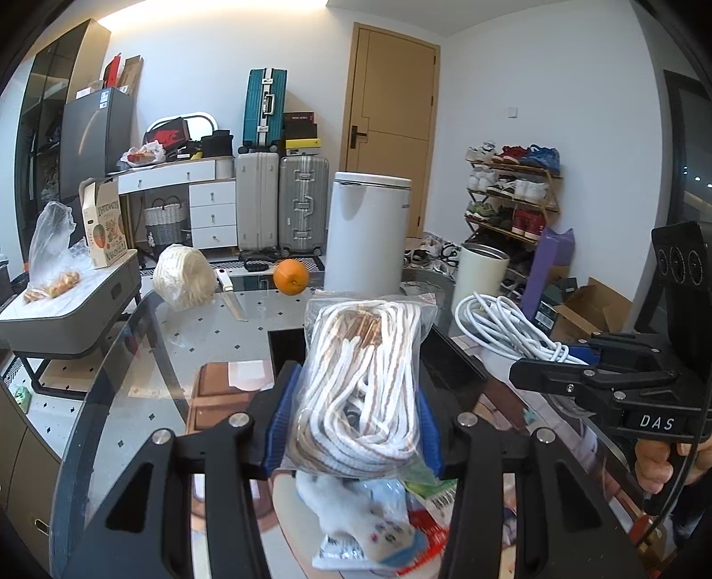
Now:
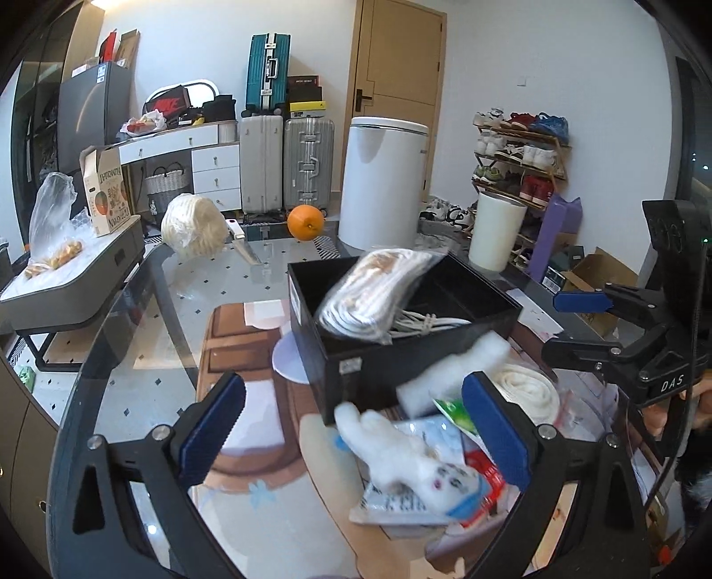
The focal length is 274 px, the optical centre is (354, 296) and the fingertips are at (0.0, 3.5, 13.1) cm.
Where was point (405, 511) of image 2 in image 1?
[357, 559]
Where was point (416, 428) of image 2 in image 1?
[369, 486]
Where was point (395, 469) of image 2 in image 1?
[338, 523]
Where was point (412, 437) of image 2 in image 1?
[359, 496]
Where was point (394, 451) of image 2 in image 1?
[339, 508]
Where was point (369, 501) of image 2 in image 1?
[326, 550]
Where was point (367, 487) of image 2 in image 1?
[324, 538]
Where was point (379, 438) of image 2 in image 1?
[327, 496]
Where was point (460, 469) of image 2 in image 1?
[397, 526]
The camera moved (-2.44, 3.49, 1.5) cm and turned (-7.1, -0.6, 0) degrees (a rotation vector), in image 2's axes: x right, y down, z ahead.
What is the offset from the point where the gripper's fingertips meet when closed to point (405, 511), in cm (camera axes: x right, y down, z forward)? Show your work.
In image 1: (357, 559)
Lens distortion: too large to triangulate
Depth ≈ 11.5 cm
Right of the camera ≈ 2.8 cm
Down from the camera ≈ 11.9 cm
Offset = (right, down, depth) - fingertips = (2.8, 11.9, 11.5) - (0.0, 3.5, 13.1) = (2.8, 8.4, -1.6) cm
Between the fingers? no
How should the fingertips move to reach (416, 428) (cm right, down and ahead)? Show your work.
In image 1: (369, 486)
Lens distortion: too large to triangulate
Depth ≈ 16.7 cm
Right of the camera ≈ 4.2 cm
Down from the camera ≈ 9.0 cm
Offset = (right, down, depth) - fingertips = (4.2, 9.0, 16.7) - (0.0, 3.5, 13.1) = (4.2, 5.5, 3.6) cm
Between the fingers? no
